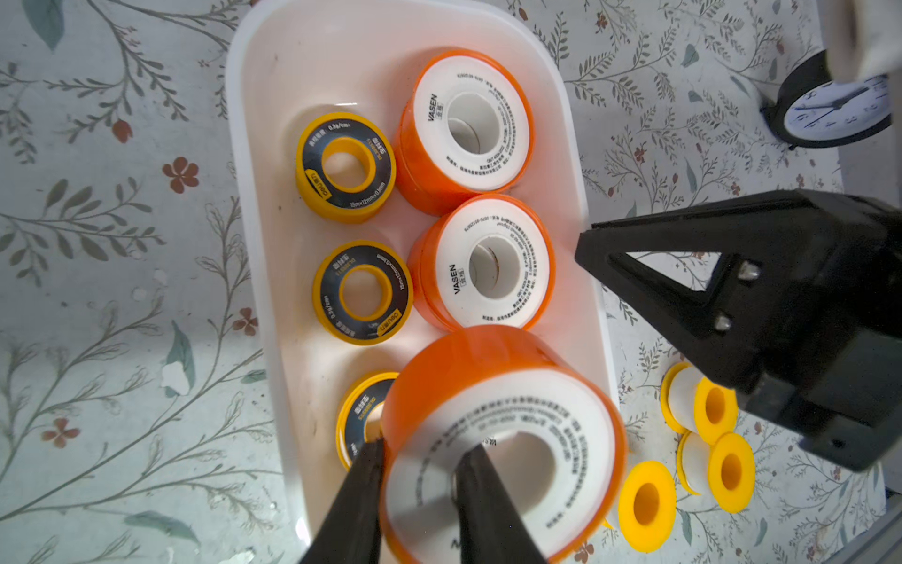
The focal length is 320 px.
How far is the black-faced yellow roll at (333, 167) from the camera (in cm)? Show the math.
Actual size ≈ 5.3 cm
Endpoints: (296, 167), (395, 167)
Size in pixels = 395 - 296 = 99 px
Depth = focal length × actual size / size in pixels = 320 × 5.3 / 99 = 17.1 cm
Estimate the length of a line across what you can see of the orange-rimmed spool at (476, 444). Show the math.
Actual size ≈ 6.4 cm
Endpoints: (385, 444), (626, 444)
Size in pixels = 626 - 385 = 241 px
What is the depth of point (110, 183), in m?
0.15
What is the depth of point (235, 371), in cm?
16.7
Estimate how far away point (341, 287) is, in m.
0.17
